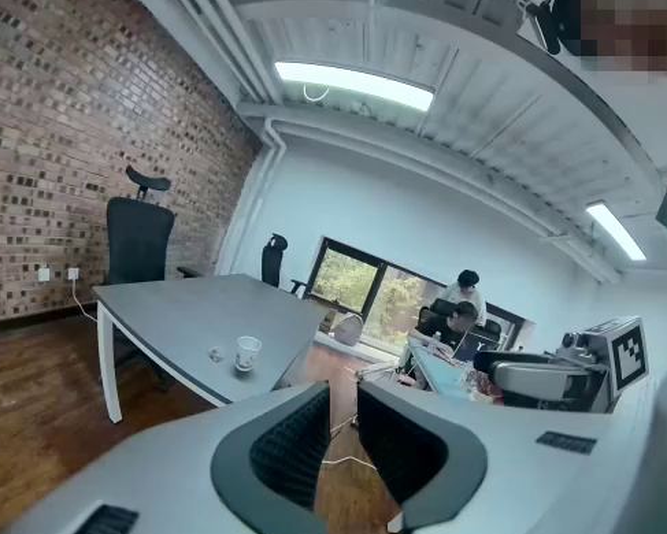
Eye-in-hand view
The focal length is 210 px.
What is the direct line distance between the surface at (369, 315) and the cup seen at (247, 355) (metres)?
Approx. 2.49 m
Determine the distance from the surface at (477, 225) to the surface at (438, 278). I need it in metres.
Approx. 0.94 m
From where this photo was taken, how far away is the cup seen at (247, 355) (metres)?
Approx. 0.56 m
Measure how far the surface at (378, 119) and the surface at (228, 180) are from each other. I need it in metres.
Approx. 2.05 m
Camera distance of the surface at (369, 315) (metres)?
Approx. 2.89 m
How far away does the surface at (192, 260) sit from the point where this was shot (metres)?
Approx. 2.31 m
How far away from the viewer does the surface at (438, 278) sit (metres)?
Approx. 2.58 m
